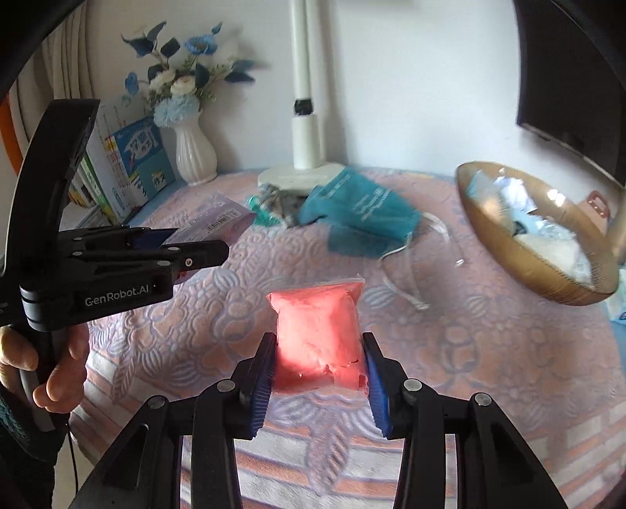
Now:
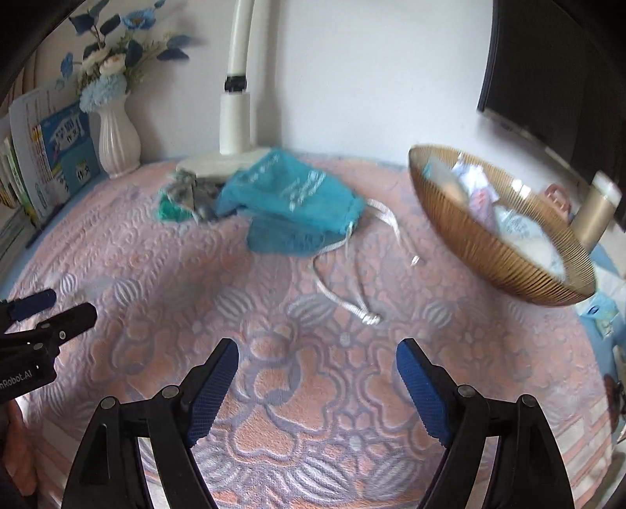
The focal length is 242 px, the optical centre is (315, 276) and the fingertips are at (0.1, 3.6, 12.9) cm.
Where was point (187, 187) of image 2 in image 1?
[276, 199]
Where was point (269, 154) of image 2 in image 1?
[342, 173]
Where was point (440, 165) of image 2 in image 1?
[485, 179]
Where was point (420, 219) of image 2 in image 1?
[466, 229]
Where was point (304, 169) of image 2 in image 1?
[371, 186]
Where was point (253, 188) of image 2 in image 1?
[331, 202]
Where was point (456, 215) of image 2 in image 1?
[490, 228]
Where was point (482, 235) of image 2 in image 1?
[512, 245]
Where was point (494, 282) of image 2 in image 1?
[525, 284]
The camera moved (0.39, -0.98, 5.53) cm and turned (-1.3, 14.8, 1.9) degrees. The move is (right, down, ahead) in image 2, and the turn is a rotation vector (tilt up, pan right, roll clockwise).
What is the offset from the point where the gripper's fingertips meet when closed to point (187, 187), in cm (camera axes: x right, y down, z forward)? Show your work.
Match in image 1: (276, 199)
Lens distortion: too large to triangulate
Estimated depth ≈ 20.1 cm
Right of the camera ≈ -12.5 cm
Down from the camera ≈ -8.8 cm
Offset = (right, down, depth) - fingertips = (-12.5, -8.8, 20.1) - (0.1, 3.6, 12.9) = (-12.6, -12.4, 7.2) cm
Between the fingers? no
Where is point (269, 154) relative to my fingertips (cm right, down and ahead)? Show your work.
Match in image 1: (342, 173)
Lens distortion: too large to triangulate
Estimated depth ≈ 23.3 cm
Right of the camera ≈ -4.9 cm
Down from the camera ≈ -13.2 cm
Offset = (right, down, depth) - fingertips = (-4.9, -13.2, 23.3) - (0.1, 3.6, 12.9) = (-5.0, -16.8, 10.4) cm
Between the fingers? no
